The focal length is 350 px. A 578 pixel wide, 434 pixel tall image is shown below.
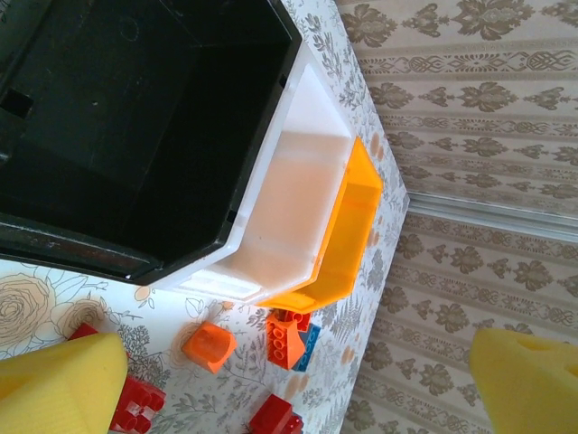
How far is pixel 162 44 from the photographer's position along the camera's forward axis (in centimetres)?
22.4

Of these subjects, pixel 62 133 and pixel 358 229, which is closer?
pixel 62 133

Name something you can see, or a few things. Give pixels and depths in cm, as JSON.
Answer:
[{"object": "black bin", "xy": [135, 136], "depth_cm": 22.2}]

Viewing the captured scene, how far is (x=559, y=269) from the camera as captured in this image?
29.27 inches

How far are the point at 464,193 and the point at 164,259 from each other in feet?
2.51

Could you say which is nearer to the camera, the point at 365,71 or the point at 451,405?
the point at 365,71

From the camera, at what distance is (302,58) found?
0.745 ft

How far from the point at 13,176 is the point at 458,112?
0.55 meters

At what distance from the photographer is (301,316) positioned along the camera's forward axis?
0.44m

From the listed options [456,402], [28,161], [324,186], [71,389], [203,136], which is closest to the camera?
[71,389]

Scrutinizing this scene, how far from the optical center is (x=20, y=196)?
0.17 meters

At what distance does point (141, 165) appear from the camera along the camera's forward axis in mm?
230

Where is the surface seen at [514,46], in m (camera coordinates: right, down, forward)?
(0.247, -0.190, 0.387)

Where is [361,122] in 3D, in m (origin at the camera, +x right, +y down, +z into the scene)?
(0.105, -0.143, 0.531)

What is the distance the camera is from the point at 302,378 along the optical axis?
0.54 metres

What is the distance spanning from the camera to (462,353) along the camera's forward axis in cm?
76.8

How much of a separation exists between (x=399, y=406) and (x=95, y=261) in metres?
0.81
